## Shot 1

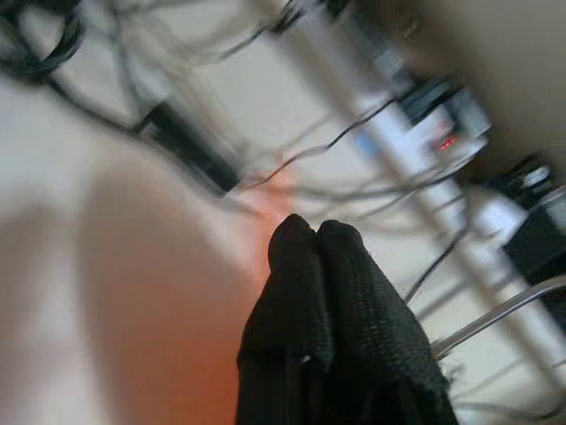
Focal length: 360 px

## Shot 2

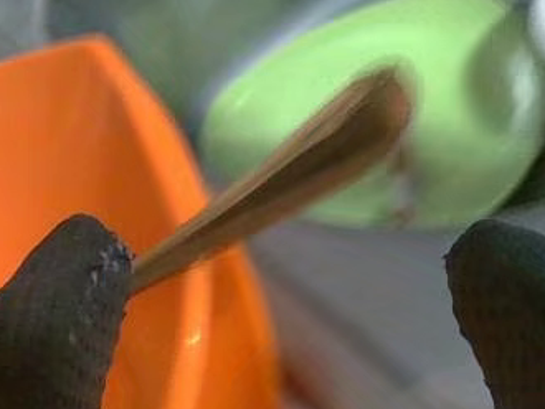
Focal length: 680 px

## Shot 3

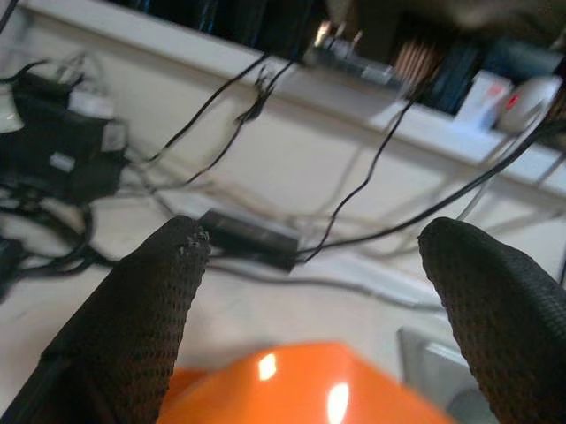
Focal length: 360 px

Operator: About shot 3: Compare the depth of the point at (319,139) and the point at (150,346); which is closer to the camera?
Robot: The point at (150,346).
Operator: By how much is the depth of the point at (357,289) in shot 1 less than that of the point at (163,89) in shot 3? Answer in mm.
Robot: 428 millimetres.
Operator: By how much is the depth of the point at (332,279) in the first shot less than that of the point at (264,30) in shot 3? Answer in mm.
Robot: 398 millimetres.
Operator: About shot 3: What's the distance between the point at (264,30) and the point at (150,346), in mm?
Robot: 479 millimetres.
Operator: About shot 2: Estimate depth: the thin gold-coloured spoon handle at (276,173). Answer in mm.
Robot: 107 millimetres.
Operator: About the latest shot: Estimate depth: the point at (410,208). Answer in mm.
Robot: 451 millimetres.
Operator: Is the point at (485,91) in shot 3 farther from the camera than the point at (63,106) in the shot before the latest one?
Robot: Yes.
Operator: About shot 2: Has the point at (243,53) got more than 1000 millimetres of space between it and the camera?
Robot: No.
